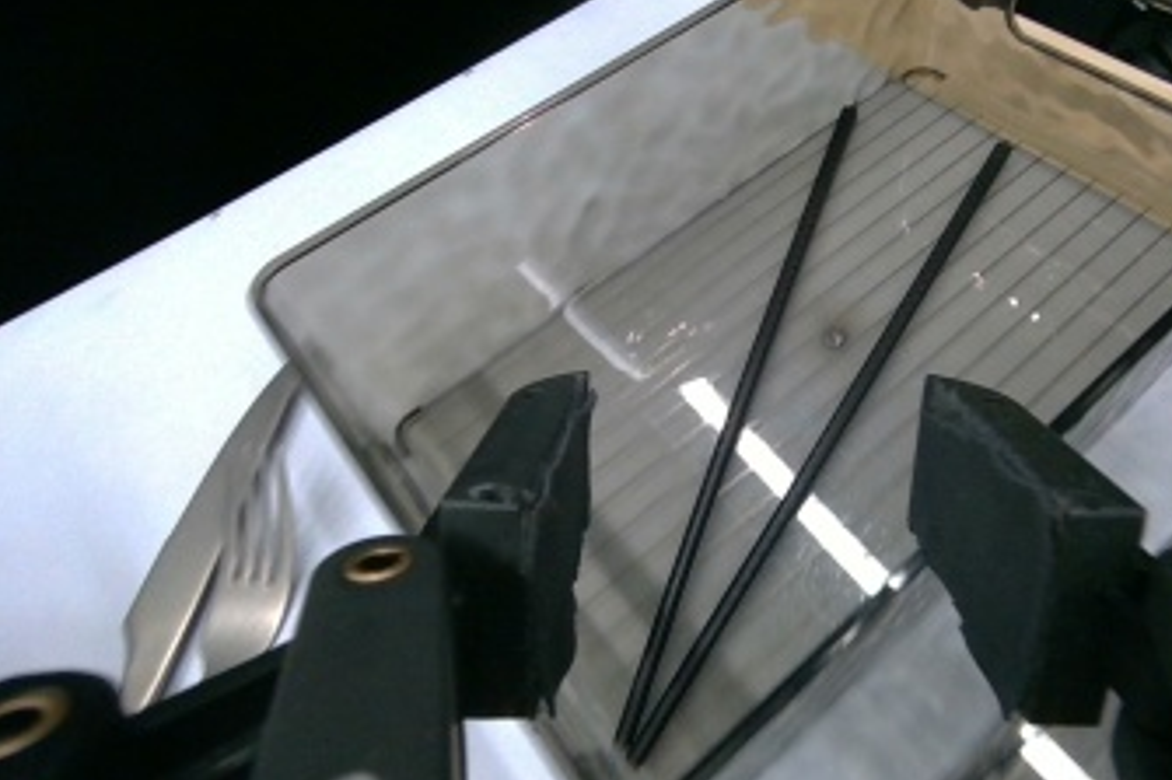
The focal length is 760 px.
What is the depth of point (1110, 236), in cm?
25.5
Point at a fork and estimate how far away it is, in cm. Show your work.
Pixel: (253, 575)
Edge pixels: (223, 563), (291, 579)
Size in the image = sqrt((291 - 223)^2 + (579 - 563)^2) = 70 px
Actual size ≈ 2.1 cm
Distance from the camera = focal length * actual size / size in the image = 760 * 2.1 / 70 = 22.8 cm
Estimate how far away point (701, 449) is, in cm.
22.9
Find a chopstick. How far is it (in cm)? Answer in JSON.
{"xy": [788, 505], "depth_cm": 21.5}
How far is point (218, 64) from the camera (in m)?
0.34
